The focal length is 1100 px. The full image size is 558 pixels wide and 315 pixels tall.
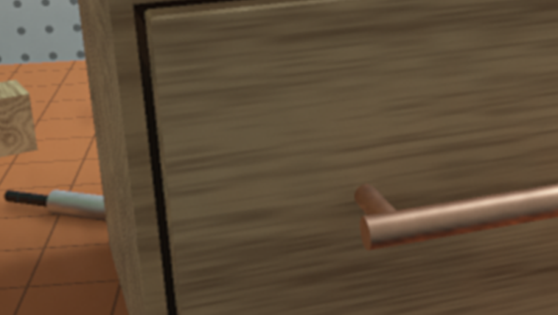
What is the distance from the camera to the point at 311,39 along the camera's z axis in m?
0.347

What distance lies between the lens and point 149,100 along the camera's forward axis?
38.5 centimetres

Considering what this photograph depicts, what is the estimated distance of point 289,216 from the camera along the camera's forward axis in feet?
1.196

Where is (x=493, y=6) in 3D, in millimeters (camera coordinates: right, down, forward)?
(71, -50, 358)

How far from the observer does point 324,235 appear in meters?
0.370

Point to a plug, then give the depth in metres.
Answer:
(62, 202), 0.565 metres

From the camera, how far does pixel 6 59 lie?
1021mm

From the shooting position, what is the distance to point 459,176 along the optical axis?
37.6 centimetres

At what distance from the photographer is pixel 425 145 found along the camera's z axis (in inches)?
14.51

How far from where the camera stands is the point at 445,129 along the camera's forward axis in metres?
0.368
